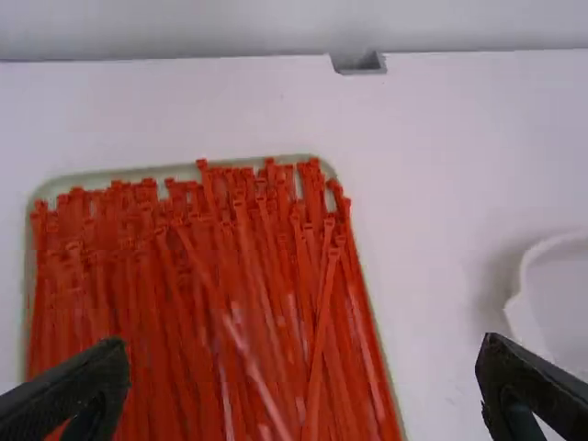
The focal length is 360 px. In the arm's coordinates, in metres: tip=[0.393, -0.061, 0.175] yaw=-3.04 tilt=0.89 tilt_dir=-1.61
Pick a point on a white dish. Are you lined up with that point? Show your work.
White dish: pixel (557, 286)
Going straight down, the gripper lands at: (259, 374)
Error right in the picture ≈ 0.298 m
Error up in the picture ≈ 0.081 m
Picture right, in the arm's axes = (cos(yaw), sin(yaw)) = (cos(-3.04), sin(-3.04)) = (-0.995, -0.101)
Picture up, in the arm's axes = (-sin(yaw), cos(yaw)) = (0.101, -0.995)
Move = error right * picture right + error up * picture up = 0.298 * (-0.995, -0.101) + 0.081 * (0.101, -0.995) = (-0.288, -0.111) m
New position = tip + move = (0.393, -0.061) + (-0.288, -0.111) = (0.105, -0.172) m
Distance to move = sqrt((-0.288)^2 + (-0.111)^2) = 0.309 m
Lined up (within 0.02 m)? 0.309 >= 0.02, so no
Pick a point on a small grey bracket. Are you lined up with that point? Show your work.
Small grey bracket: pixel (357, 62)
Going straight down, the gripper lands at: (259, 374)
Error right in the picture ≈ 0.106 m
Error up in the picture ≈ 0.354 m
Picture right, in the arm's axes = (cos(yaw), sin(yaw)) = (cos(-3.04), sin(-3.04)) = (-0.995, -0.101)
Picture up, in the arm's axes = (-sin(yaw), cos(yaw)) = (0.101, -0.995)
Move = error right * picture right + error up * picture up = 0.106 * (-0.995, -0.101) + 0.354 * (0.101, -0.995) = (-0.070, -0.363) m
New position = tip + move = (0.393, -0.061) + (-0.070, -0.363) = (0.323, -0.424) m
Distance to move = sqrt((-0.070)^2 + (-0.363)^2) = 0.370 m
Lined up (within 0.02 m)? 0.370 >= 0.02, so no
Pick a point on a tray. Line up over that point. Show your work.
Tray: pixel (109, 173)
Going straight down, the gripper lands at: (259, 374)
Error right in the picture ≈ -0.135 m
Error up in the picture ≈ 0.158 m
Picture right, in the arm's axes = (cos(yaw), sin(yaw)) = (cos(-3.04), sin(-3.04)) = (-0.995, -0.101)
Picture up, in the arm's axes = (-sin(yaw), cos(yaw)) = (0.101, -0.995)
Move = error right * picture right + error up * picture up = -0.135 * (-0.995, -0.101) + 0.158 * (0.101, -0.995) = (0.150, -0.144) m
New position = tip + move = (0.393, -0.061) + (0.150, -0.144) = (0.543, -0.205) m
Distance to move = sqrt(0.150^2 + (-0.144)^2) = 0.208 m
Lined up already (within 0.02 m)? 0.208 >= 0.02, so no
